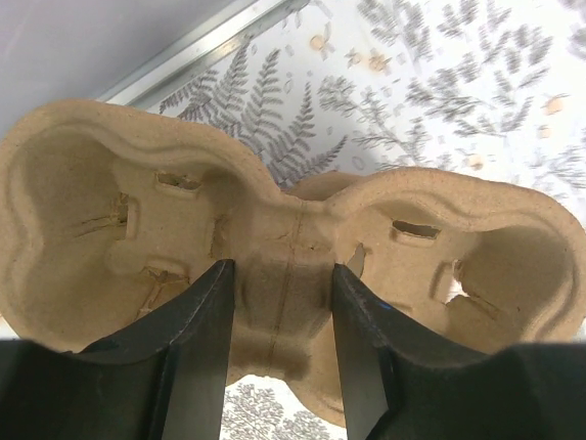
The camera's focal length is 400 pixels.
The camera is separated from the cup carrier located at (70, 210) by 6.0 in.
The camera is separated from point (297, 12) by 10.2 in.
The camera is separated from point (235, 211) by 6.0 in.
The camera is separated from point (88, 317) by 6.3 in.
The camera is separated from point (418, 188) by 5.0 in.
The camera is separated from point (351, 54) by 10.5 in.
